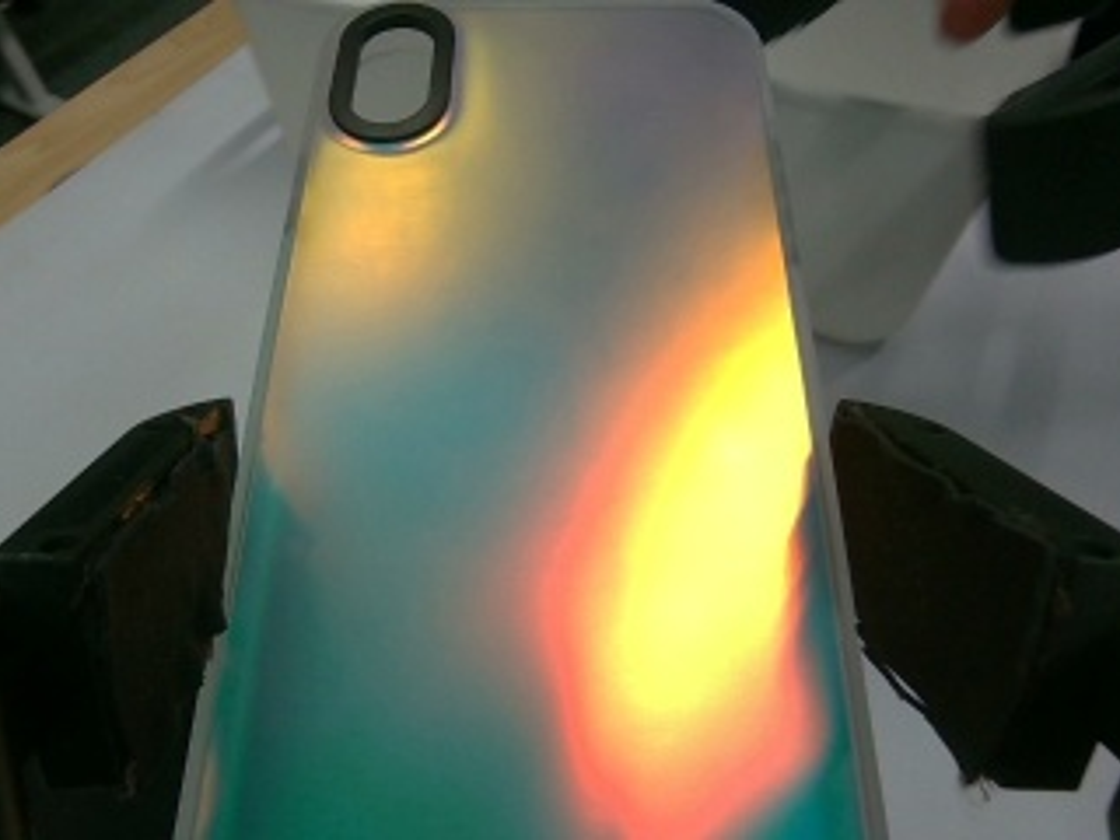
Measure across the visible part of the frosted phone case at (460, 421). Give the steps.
Physical span ≈ 6.4 cm
Opposite edges: (253, 421), (810, 421)
Span in pixels = 810 − 253 = 557 px
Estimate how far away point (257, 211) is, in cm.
34.8
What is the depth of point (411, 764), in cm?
7.5
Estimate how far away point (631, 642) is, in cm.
7.8
